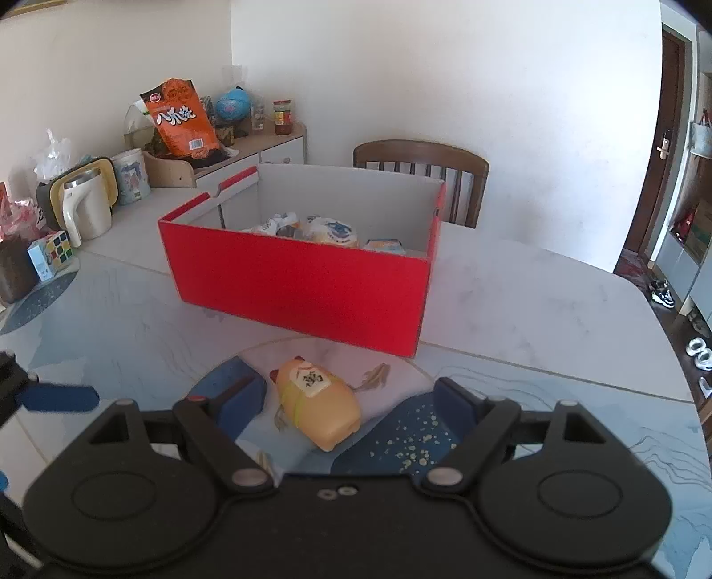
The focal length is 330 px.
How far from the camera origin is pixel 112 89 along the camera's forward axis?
0.62 meters

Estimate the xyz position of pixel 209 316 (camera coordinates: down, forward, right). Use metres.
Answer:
(0.013, 0.348, -0.155)

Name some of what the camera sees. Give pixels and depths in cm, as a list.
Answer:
- red box (303, 283): 28.2 cm
- orange snack bag (183, 120): 65.2 cm
- kettle (87, 205): 47.5 cm
- yellow squishy toy (317, 408): 21.5 cm
- wooden chair (424, 154): 98.8 cm

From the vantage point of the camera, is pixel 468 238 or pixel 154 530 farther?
pixel 468 238

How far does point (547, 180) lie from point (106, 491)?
1.23 m

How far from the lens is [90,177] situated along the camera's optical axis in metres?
0.47

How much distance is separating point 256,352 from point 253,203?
10.29 inches

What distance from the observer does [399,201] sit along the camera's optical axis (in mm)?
419

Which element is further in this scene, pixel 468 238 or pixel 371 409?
pixel 468 238

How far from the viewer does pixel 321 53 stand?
92.4cm

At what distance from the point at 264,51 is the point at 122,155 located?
0.74 m

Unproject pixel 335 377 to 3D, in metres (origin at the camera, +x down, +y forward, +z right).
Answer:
(0.052, 0.231, -0.010)

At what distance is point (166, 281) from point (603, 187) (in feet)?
4.14

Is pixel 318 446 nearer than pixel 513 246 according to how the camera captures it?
Yes

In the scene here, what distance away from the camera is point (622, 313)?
35.7 cm

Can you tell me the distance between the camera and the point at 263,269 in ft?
0.94

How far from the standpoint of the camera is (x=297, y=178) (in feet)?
1.45

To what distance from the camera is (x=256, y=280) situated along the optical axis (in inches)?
11.77
